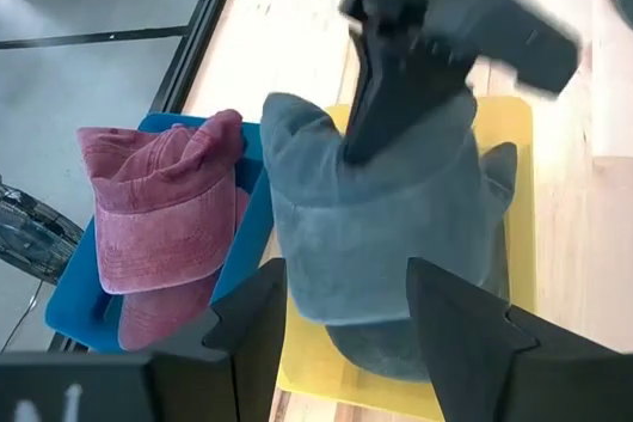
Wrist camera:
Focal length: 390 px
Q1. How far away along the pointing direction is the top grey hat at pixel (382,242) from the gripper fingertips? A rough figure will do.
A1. about 0.14 meters

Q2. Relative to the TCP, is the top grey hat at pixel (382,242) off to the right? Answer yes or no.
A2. yes

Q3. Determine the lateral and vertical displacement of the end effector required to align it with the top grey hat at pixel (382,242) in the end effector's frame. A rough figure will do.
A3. 0.03 meters to the right; 0.05 meters down

